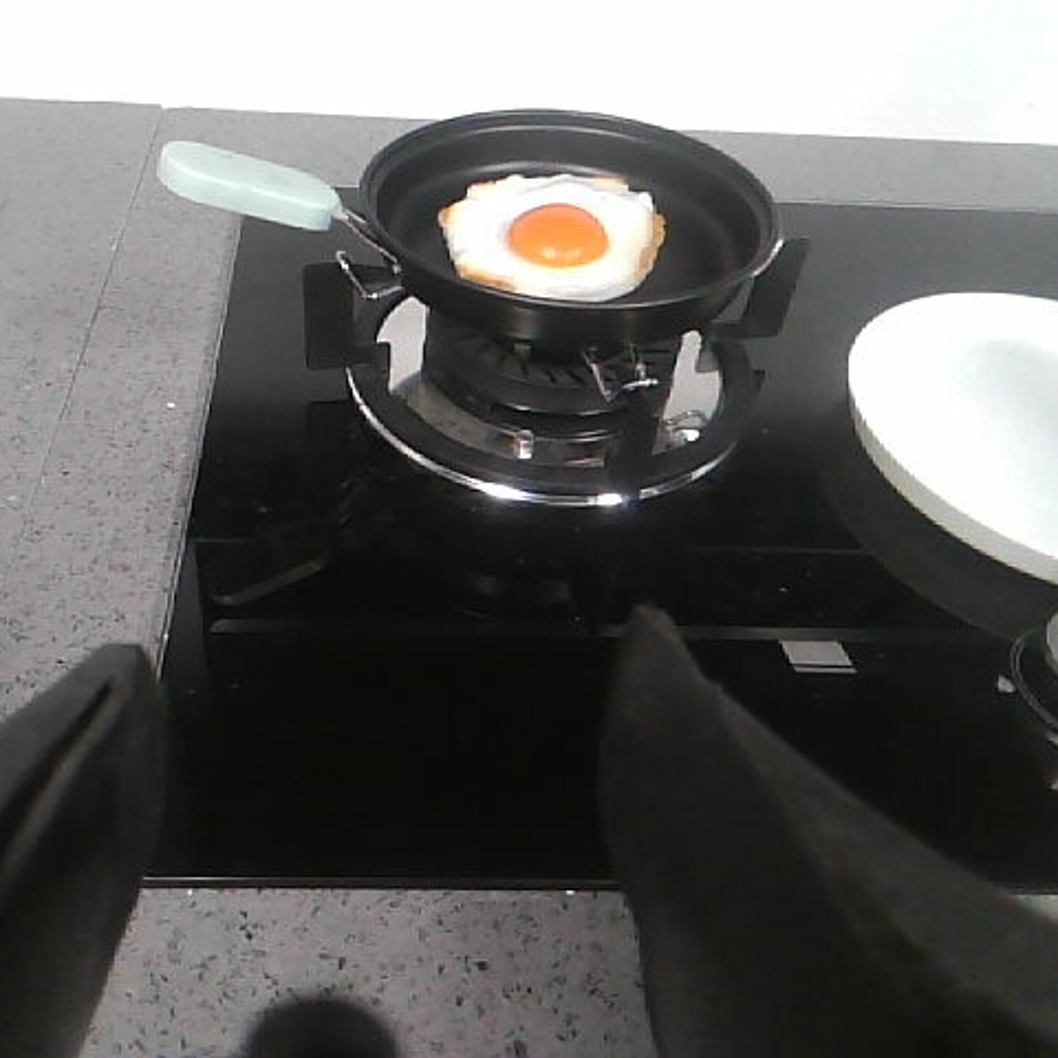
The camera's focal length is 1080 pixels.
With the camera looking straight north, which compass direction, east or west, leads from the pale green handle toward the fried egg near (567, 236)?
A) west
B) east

B) east

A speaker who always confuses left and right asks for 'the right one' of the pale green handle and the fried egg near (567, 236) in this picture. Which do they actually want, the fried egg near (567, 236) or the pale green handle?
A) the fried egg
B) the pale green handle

B) the pale green handle

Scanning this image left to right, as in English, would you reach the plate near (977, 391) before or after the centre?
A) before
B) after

B) after

